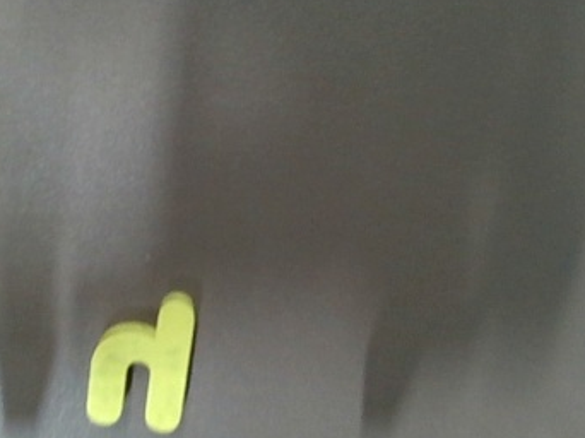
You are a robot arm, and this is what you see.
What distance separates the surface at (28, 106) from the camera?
14.8 centimeters.
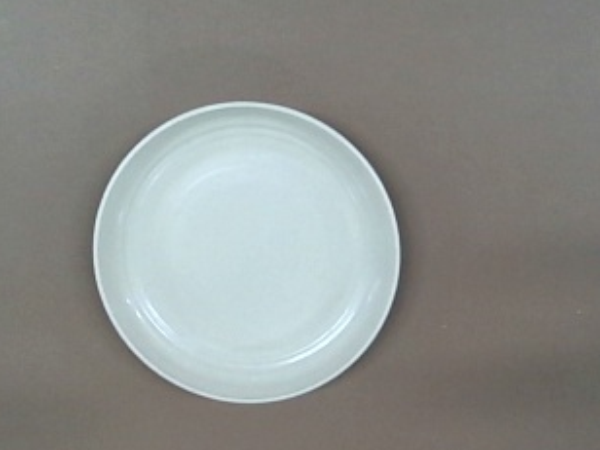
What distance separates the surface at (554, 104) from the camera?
49.4 centimeters.
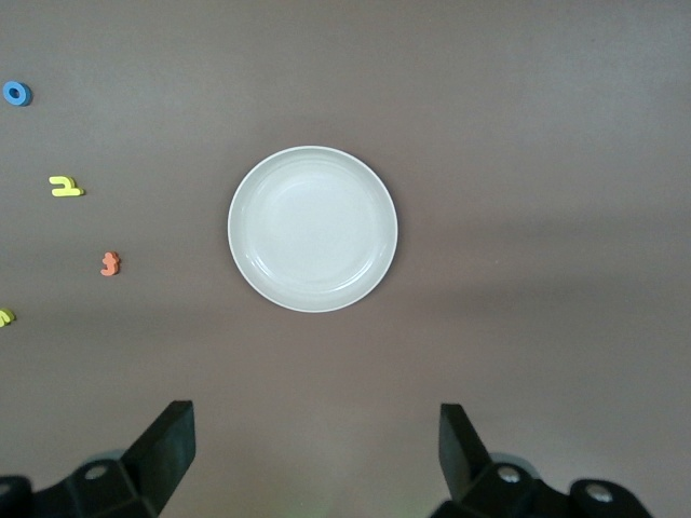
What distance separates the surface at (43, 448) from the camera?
60.2 centimeters.
